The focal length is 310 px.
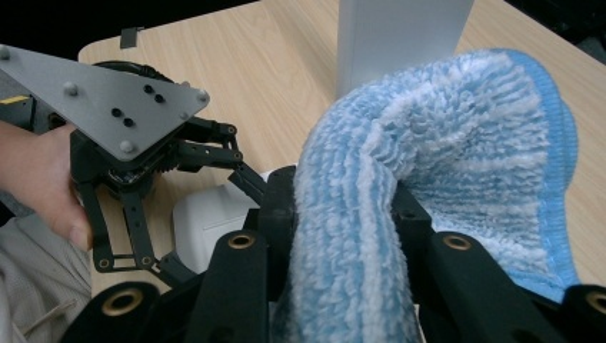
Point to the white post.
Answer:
(399,43)

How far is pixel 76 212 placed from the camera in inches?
7.46

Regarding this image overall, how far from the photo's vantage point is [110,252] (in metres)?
0.184

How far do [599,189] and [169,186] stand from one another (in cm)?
40.1

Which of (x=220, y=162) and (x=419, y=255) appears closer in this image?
(x=419, y=255)

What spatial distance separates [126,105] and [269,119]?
0.636ft

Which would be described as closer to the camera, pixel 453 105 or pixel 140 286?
pixel 140 286

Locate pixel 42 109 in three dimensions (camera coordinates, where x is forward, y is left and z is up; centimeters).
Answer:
(122.7, 103.6, 24.6)

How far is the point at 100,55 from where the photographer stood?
0.409 m

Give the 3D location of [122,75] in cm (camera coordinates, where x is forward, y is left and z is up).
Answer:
(15.7, 9.1, 4.9)

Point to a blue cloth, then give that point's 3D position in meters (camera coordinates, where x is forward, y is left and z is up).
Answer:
(442, 165), at (0.100, -0.045, 0.002)

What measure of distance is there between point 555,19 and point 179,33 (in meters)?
1.706

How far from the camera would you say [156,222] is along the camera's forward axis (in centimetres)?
27.5

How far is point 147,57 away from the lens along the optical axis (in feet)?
1.327

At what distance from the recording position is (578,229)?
26.4cm

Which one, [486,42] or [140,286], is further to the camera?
[486,42]

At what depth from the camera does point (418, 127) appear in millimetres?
92

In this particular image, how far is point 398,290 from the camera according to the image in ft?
0.209

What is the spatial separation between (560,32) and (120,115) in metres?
1.886
